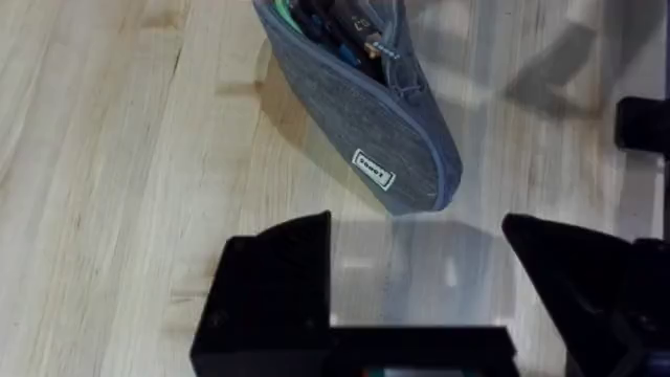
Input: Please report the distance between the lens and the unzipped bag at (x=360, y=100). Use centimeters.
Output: 26.5 cm
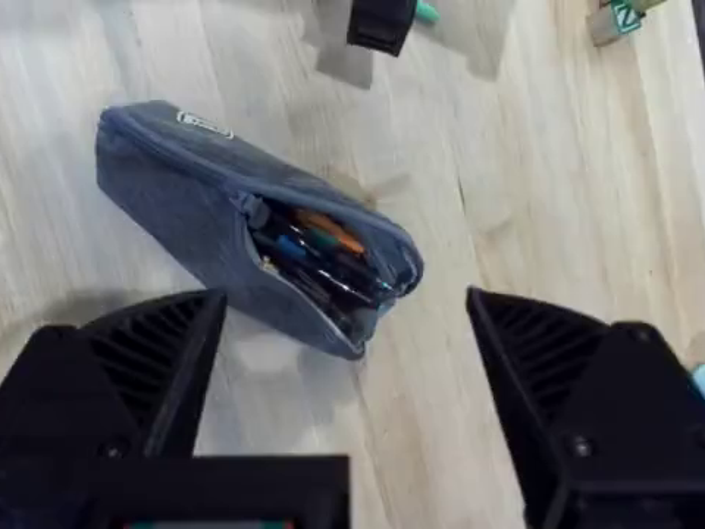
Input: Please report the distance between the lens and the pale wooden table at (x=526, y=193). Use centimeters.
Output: 48.9 cm
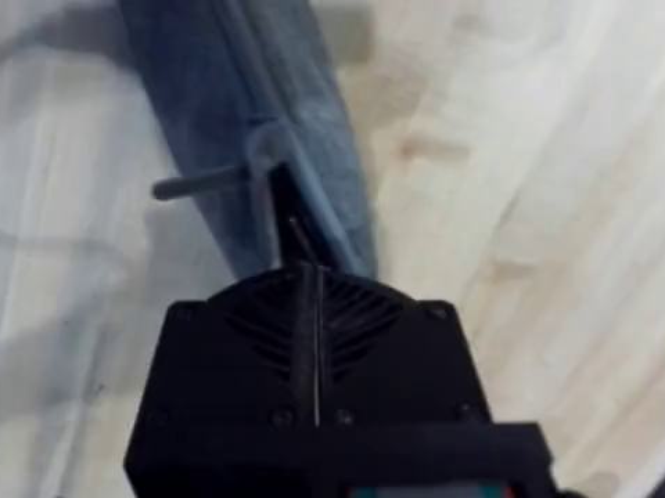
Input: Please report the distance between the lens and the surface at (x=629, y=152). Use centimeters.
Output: 34.3 cm
